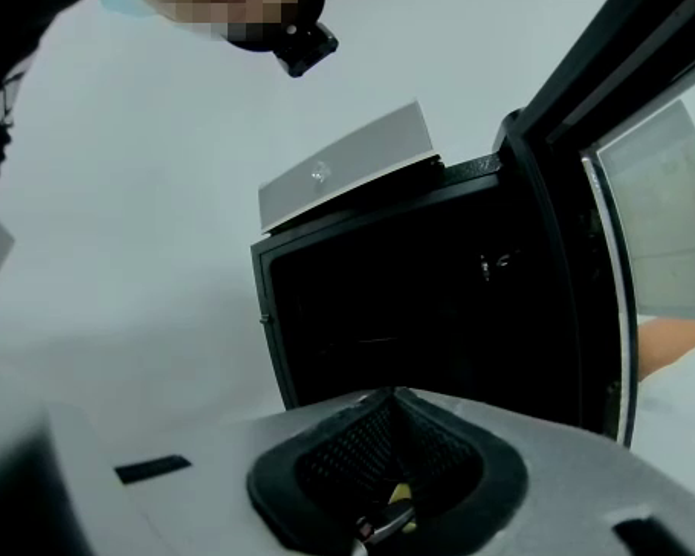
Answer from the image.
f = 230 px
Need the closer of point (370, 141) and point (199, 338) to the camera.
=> Point (370, 141), I think.
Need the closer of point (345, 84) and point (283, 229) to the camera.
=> Point (283, 229), I think.
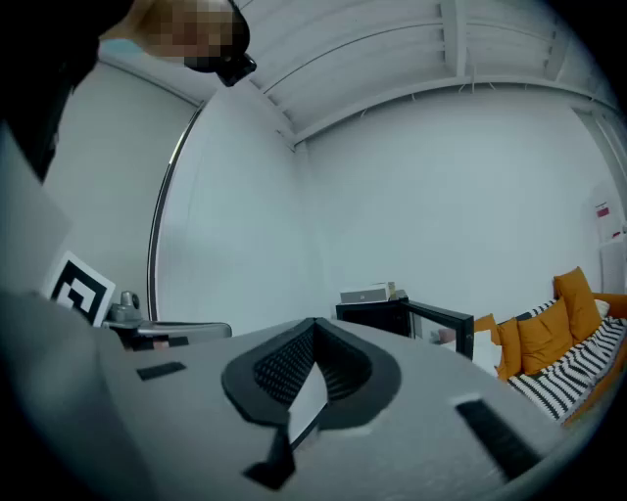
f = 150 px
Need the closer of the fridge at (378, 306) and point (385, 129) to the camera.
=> The fridge at (378, 306), I think.
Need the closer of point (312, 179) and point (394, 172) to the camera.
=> Point (394, 172), I think.
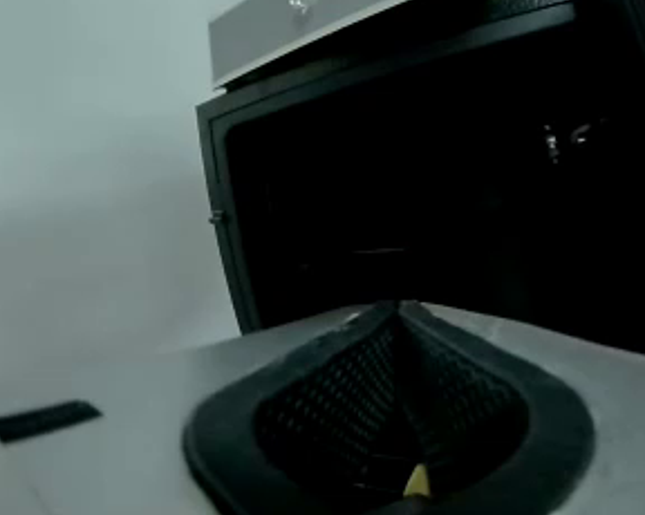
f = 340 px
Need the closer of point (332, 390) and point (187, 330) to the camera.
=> Point (332, 390), I think.
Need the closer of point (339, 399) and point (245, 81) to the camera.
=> Point (339, 399), I think.
